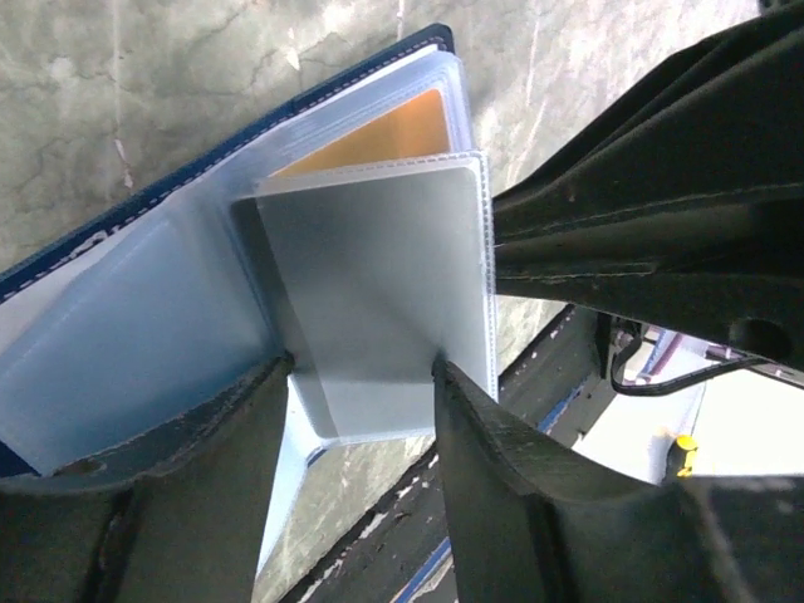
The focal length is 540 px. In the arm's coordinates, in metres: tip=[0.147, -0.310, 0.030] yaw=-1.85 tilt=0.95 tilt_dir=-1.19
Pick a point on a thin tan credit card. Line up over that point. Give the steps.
Thin tan credit card: pixel (405, 135)
Where the gripper would land: (357, 368)
Gap right in the image ≈ 0.018 m
Gap up in the image ≈ 0.061 m
Image right, in the arm's axes = (cos(yaw), sin(yaw)) = (cos(-1.85), sin(-1.85)) = (-0.276, -0.961)
Image up, in the arm's axes = (-sin(yaw), cos(yaw)) = (0.961, -0.276)
Move = gap right * image right + gap up * image up = 0.018 * (-0.276, -0.961) + 0.061 * (0.961, -0.276) = (0.054, -0.034) m
Goal = tip + move = (0.147, -0.310) + (0.054, -0.034) = (0.201, -0.344) m
Distance to move = sqrt(0.054^2 + (-0.034)^2) = 0.064 m
Lined up before moving (within 0.02 m)? 0.064 >= 0.02, so no
